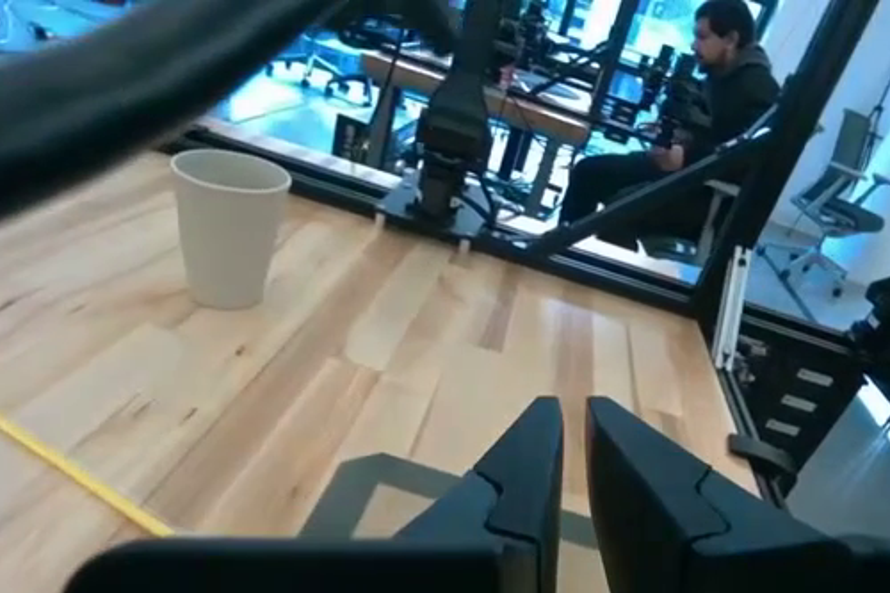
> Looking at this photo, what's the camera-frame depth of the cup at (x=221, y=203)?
425 mm
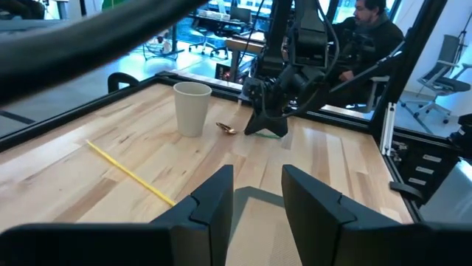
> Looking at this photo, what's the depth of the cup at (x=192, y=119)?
545 mm
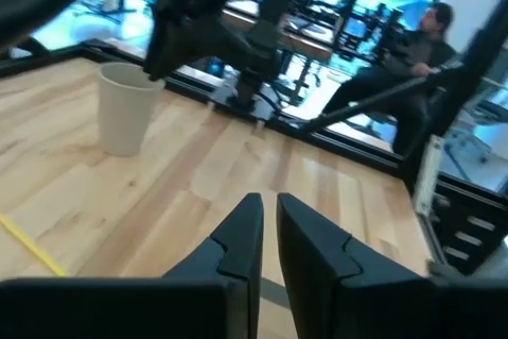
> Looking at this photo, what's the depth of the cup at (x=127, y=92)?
429 mm
